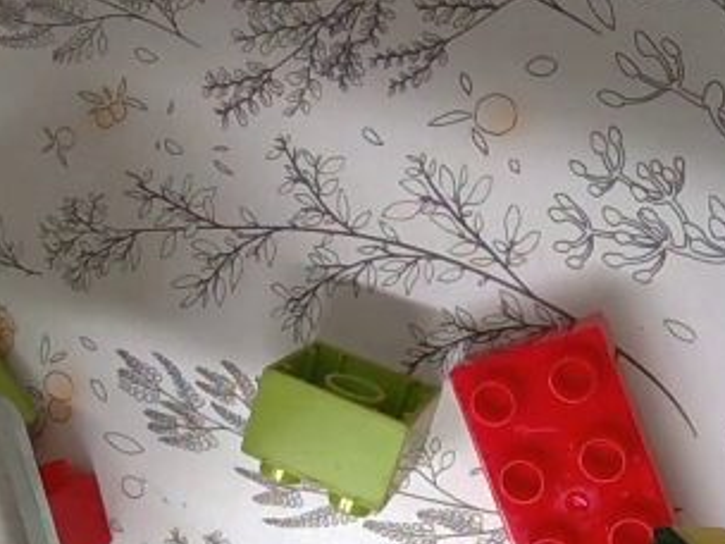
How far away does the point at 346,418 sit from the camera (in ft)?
0.60

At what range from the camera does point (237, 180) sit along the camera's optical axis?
0.723ft

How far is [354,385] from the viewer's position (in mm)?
202

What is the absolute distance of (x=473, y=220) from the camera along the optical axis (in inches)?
8.10

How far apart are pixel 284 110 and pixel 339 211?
0.03 metres

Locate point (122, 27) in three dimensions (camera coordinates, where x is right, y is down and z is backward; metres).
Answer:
(-0.059, -0.060, -0.225)

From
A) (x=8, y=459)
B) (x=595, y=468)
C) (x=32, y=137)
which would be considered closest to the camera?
(x=8, y=459)

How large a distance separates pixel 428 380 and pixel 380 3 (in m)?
0.09

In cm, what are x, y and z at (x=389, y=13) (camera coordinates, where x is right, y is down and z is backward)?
(0.6, -5.8, -20.6)

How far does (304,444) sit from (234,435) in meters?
0.04

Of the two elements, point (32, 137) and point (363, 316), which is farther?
point (32, 137)

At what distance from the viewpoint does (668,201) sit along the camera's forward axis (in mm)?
194

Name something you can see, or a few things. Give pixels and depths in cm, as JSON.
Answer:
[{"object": "flat red brick", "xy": [571, 485], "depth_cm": 18.6}, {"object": "small green brick", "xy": [342, 425], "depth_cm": 18.5}]

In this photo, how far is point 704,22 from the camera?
0.619ft

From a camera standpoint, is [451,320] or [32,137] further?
[32,137]

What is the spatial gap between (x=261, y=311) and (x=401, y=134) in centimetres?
5.4

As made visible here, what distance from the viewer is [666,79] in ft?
0.63

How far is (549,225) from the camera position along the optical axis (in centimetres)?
20.2
